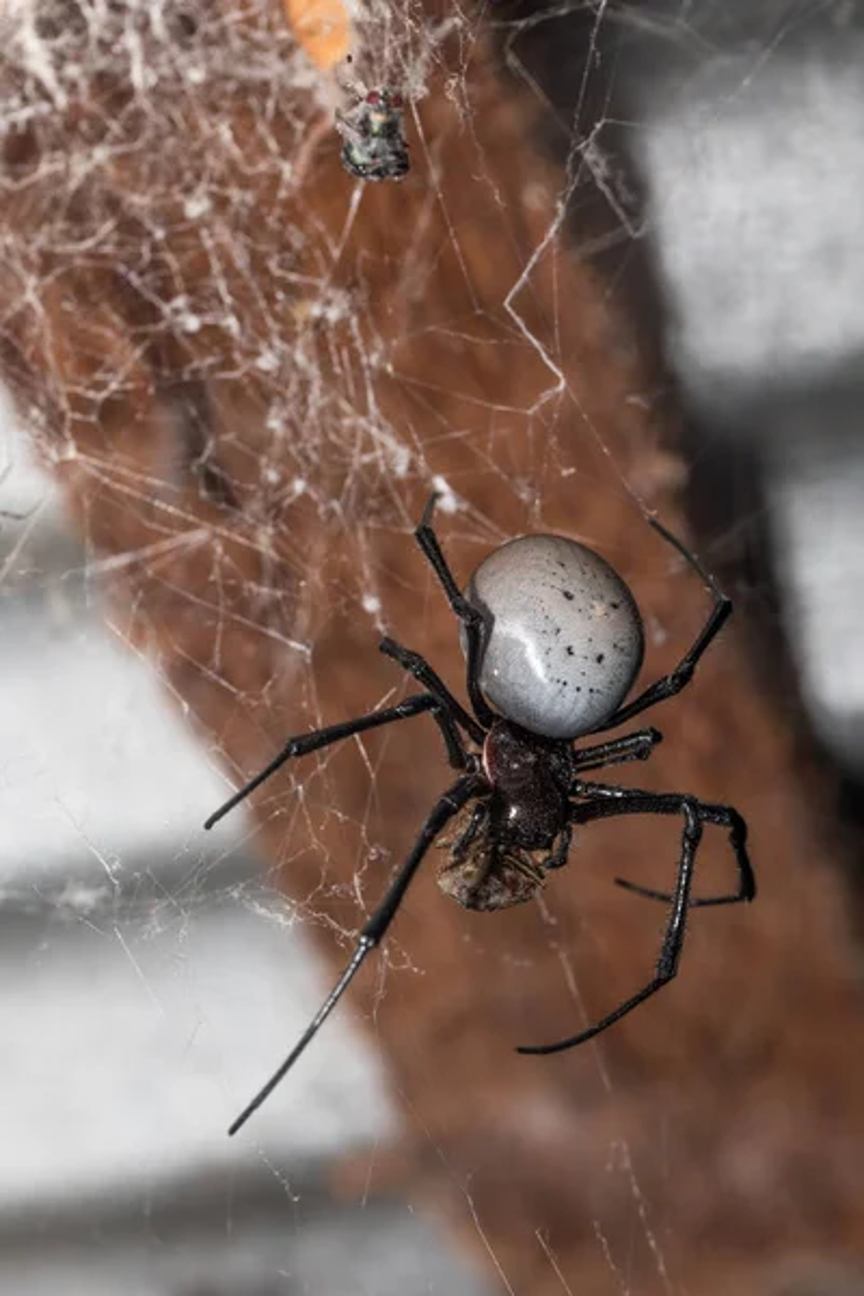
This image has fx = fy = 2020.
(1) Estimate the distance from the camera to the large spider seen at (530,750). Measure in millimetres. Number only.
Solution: 149
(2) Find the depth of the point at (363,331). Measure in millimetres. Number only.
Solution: 187
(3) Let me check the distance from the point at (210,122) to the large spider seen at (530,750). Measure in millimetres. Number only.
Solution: 75
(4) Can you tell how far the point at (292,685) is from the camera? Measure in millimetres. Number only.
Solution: 181
